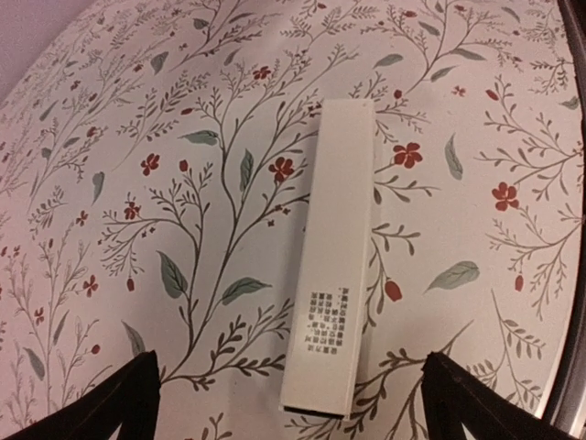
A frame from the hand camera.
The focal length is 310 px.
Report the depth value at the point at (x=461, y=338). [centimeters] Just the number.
12.7
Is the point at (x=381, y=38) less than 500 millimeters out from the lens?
yes
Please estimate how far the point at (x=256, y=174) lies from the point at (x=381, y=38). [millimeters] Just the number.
150
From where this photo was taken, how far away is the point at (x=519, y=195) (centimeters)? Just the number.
14.6
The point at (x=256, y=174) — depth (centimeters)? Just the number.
18.2
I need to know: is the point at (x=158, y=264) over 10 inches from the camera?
no
